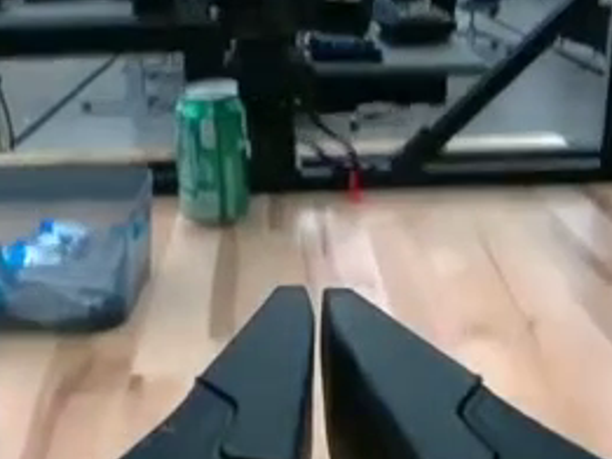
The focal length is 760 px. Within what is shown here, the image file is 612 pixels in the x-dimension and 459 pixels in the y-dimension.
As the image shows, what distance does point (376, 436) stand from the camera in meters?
0.078

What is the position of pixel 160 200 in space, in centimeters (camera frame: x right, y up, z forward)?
(-14.8, 3.0, 76.1)

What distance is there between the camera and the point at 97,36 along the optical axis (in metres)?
1.059

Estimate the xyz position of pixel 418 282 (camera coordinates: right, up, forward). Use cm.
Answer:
(8.5, -3.9, 59.4)

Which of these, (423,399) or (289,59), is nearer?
(423,399)

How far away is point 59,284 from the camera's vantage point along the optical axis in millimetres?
529

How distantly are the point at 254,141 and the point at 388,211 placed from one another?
5.91 inches

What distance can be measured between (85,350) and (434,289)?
0.258 metres

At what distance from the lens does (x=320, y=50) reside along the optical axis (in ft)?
3.508

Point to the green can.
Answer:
(214, 155)

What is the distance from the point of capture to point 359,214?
722 mm

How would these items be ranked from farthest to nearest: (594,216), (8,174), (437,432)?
(594,216) → (8,174) → (437,432)

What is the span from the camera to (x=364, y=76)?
1.042 m

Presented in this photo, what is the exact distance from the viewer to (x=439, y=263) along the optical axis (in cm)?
62.4

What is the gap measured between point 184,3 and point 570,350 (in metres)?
0.371

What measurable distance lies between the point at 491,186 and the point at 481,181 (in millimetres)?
10

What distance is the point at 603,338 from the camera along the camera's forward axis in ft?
1.695

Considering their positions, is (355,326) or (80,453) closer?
(355,326)
